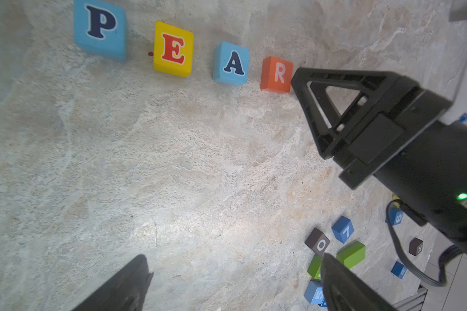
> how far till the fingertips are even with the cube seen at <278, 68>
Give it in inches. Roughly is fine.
Still 6 in.
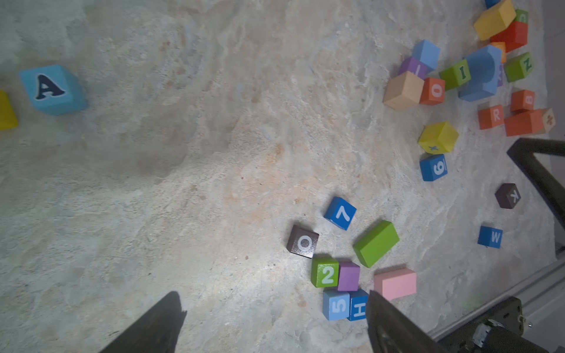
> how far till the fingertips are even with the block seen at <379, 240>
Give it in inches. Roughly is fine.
Still 5 in.
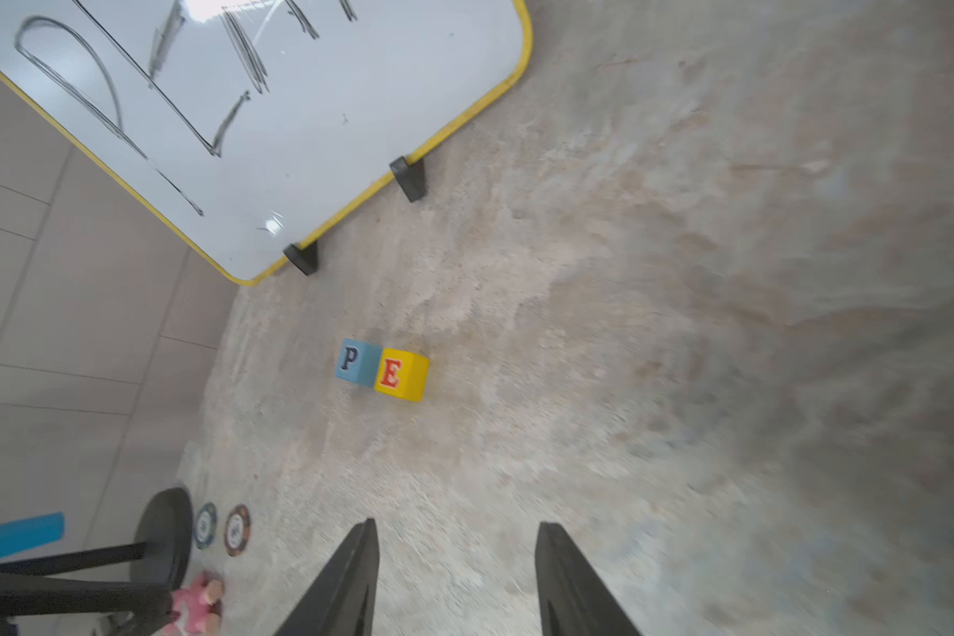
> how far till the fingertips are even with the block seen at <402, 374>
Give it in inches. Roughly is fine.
Still 6 in.
